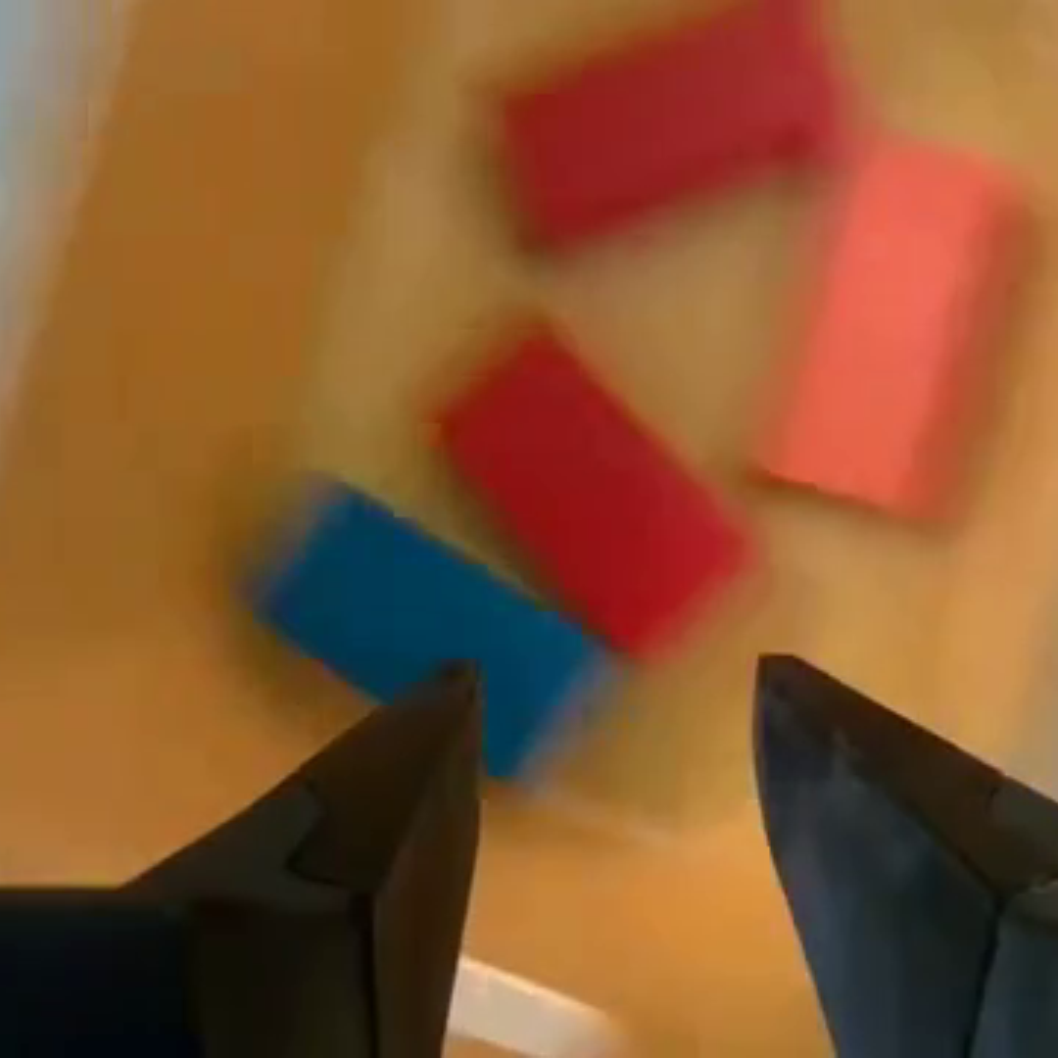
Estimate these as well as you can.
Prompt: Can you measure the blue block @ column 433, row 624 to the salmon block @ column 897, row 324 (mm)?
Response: 92 millimetres

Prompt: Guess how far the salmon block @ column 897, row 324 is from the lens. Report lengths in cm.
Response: 15.6 centimetres

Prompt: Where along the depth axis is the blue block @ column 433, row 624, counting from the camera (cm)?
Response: 16.5 centimetres

